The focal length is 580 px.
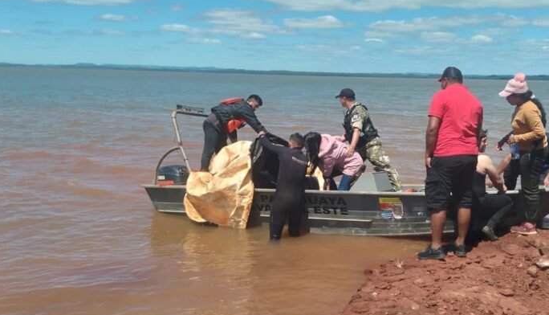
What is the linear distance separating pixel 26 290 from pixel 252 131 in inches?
579

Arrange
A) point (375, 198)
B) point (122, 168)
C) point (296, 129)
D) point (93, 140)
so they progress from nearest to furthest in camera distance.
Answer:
point (375, 198) → point (122, 168) → point (93, 140) → point (296, 129)

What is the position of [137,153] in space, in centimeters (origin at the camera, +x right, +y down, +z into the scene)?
(-343, -11, 1441)

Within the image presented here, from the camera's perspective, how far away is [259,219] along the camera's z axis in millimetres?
7319

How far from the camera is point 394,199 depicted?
6467 millimetres

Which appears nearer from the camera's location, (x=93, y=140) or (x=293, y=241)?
(x=293, y=241)

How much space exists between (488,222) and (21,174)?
8.69 metres

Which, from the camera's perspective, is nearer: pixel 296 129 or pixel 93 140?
pixel 93 140

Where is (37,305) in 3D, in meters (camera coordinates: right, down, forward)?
(-2.09, 1.30, 5.08)

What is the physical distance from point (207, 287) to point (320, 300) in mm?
1121

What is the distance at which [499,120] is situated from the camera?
24.2 meters

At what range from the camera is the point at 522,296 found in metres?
4.52

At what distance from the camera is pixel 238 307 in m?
5.02

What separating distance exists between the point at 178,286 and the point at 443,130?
288cm

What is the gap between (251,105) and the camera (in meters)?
7.45

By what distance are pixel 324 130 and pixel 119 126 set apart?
722 cm

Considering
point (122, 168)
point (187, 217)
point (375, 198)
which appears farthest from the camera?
point (122, 168)

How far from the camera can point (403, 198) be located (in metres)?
6.39

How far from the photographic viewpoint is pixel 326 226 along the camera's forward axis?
6.99 m

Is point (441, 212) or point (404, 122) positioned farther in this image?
point (404, 122)

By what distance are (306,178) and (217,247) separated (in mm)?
1391

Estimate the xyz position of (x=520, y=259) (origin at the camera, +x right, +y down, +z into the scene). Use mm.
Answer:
(2260, 940, 5314)

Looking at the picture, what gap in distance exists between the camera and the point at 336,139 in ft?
23.2
